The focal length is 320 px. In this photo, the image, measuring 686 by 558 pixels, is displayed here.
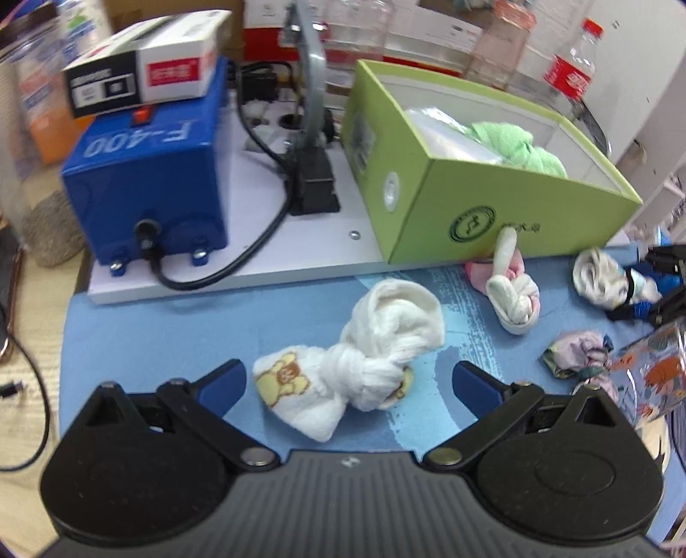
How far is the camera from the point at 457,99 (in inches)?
10.79

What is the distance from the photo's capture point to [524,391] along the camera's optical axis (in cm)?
8.8

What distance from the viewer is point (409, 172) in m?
0.17

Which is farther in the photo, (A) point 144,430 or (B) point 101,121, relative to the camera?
(B) point 101,121

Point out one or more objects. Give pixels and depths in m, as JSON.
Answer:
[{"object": "knotted white sock", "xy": [368, 360], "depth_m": 0.143}, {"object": "green box", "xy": [506, 201], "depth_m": 0.187}, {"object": "mat", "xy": [171, 343], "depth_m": 0.174}]

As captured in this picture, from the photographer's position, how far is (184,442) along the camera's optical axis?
58mm

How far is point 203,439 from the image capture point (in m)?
0.07

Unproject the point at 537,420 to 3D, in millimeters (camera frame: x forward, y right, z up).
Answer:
(80, 56, -41)

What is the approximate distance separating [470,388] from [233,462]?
0.317ft

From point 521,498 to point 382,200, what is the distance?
7.75 inches

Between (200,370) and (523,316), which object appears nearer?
(200,370)

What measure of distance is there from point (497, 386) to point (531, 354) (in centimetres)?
15.1

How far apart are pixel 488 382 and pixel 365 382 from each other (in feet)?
0.18

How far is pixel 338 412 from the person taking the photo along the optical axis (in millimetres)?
151

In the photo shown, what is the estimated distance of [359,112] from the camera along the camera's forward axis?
23.7 cm

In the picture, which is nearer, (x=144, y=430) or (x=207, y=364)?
(x=144, y=430)

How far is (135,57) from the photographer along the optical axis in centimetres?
11.8

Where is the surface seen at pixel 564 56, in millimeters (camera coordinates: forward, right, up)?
(272, 284, 308)
